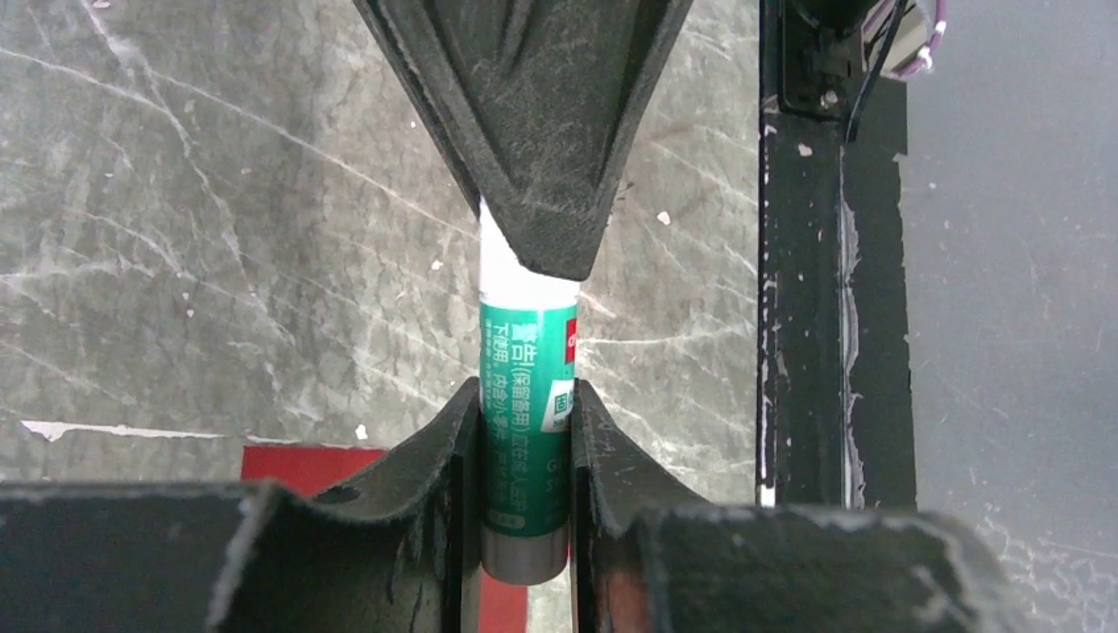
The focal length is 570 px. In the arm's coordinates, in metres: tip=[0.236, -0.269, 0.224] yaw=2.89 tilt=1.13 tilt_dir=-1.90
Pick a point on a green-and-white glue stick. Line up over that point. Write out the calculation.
Green-and-white glue stick: pixel (529, 302)
Spot straight below the gripper: (534, 386)
Error right in the picture ≈ -0.008 m
Error up in the picture ≈ 0.009 m
Picture right, in the arm's axes = (cos(yaw), sin(yaw)) = (cos(2.89), sin(2.89)) = (-0.969, 0.249)
Picture up, in the arm's axes = (-sin(yaw), cos(yaw)) = (-0.249, -0.969)
Move = error right · picture right + error up · picture up = -0.008 · (-0.969, 0.249) + 0.009 · (-0.249, -0.969) = (0.006, -0.011) m
New position = tip + move = (0.236, -0.269) + (0.006, -0.011) = (0.242, -0.280) m
Length of the move = √(0.006² + (-0.011)²) = 0.013 m
Lined up already (within 0.02 m)? 0.013 < 0.02, so yes
